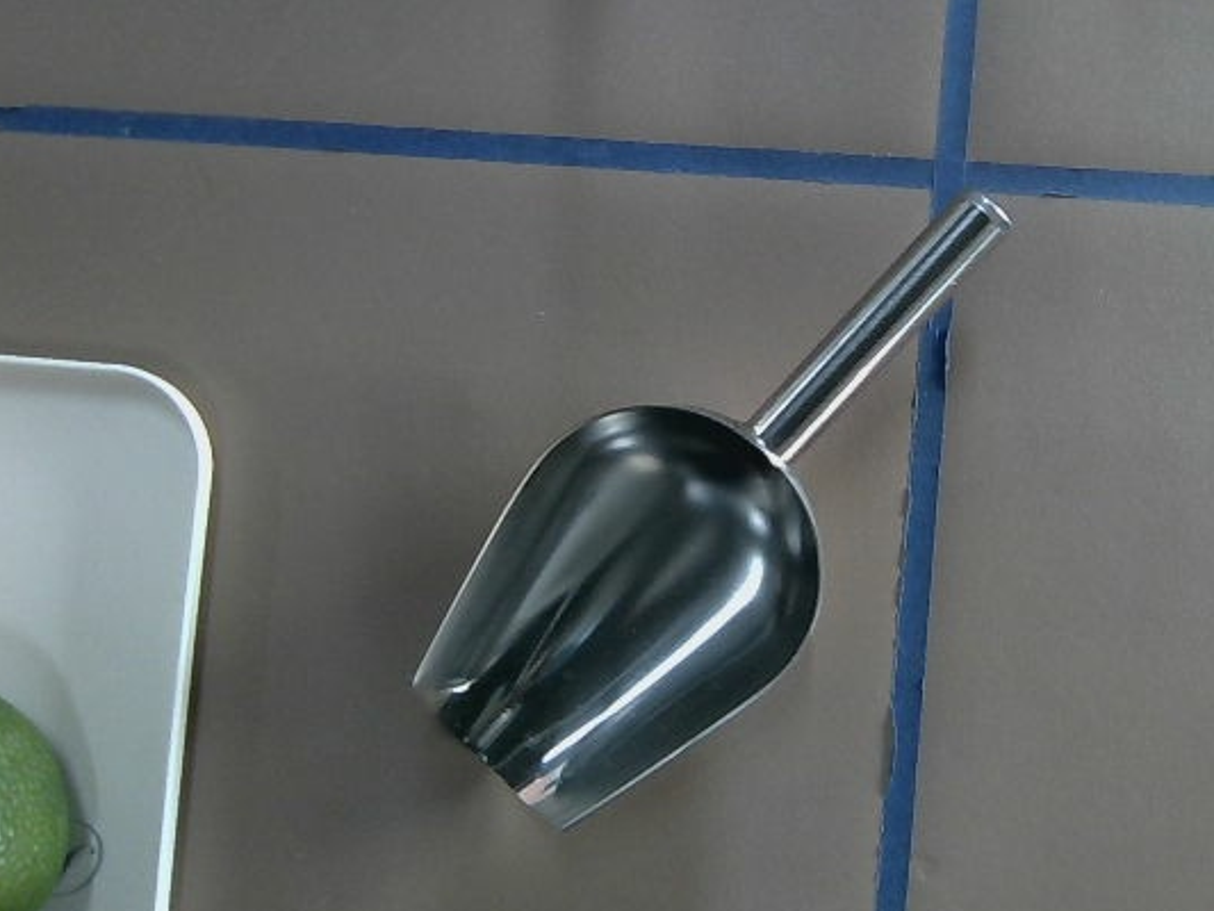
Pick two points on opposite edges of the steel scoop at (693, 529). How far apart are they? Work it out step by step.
Real size ≈ 23.7 cm
Edge pixels: (476, 755), (1002, 212)
Apparent size = √((1002 - 476)² + (755 - 212)²) = 756 px
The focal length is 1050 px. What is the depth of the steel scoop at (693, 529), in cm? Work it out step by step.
Distance from the camera = focal length × real size / apparent size = 1050 × 23.7 / 756 = 32.9 cm
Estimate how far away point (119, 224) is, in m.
0.374
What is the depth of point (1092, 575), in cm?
35.0
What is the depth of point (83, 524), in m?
0.368
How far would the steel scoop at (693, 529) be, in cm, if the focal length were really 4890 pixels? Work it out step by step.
Distance from the camera = focal length × real size / apparent size = 4890 × 23.7 / 756 = 153.3 cm
